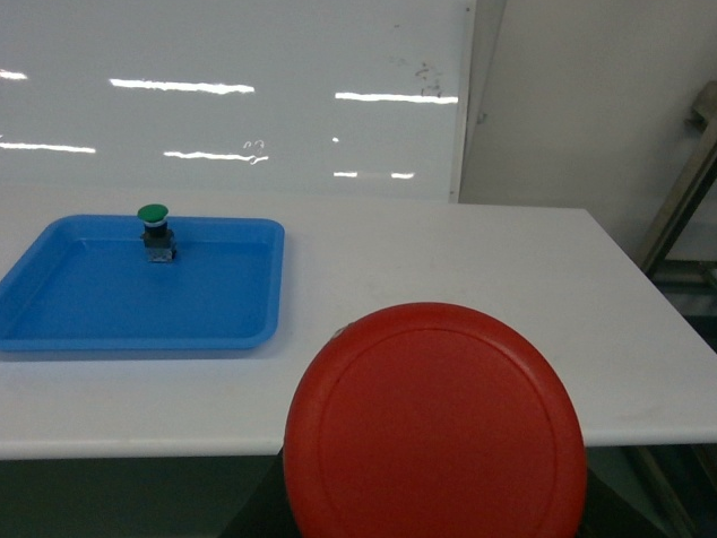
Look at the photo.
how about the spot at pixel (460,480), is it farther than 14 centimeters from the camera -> no
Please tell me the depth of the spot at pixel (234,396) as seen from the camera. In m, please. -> approx. 0.471 meters
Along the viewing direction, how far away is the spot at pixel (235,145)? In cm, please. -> approx. 80.4 centimeters
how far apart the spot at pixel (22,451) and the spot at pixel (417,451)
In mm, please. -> approx. 496 millimeters
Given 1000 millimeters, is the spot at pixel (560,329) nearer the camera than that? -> yes
